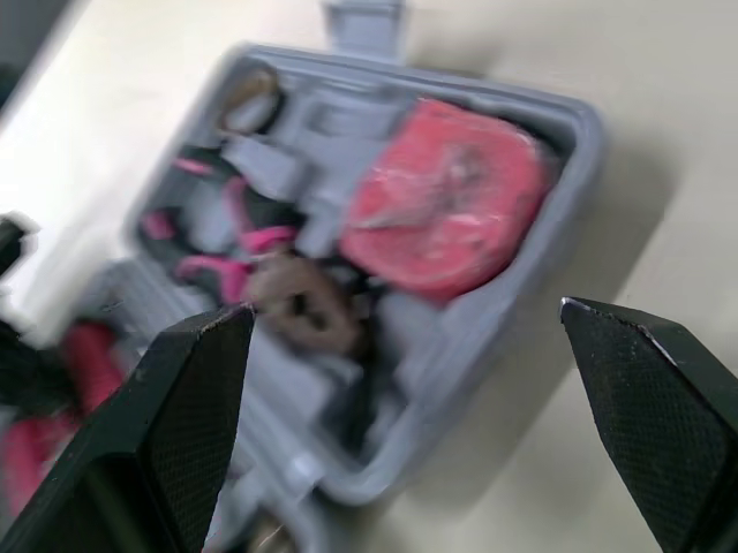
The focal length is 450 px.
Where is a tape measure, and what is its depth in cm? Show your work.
Pixel: (443, 212)
Edge pixels: (399, 289), (492, 118)
Size in pixels = √((492 - 399)² + (289 - 118)²) = 195 px
Real size ≈ 5.7 cm
Distance from the camera = focal length × real size / size in pixels = 450 × 5.7 / 195 = 13.2 cm
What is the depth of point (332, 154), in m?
0.184
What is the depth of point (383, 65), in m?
0.168
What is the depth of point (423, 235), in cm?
13.0
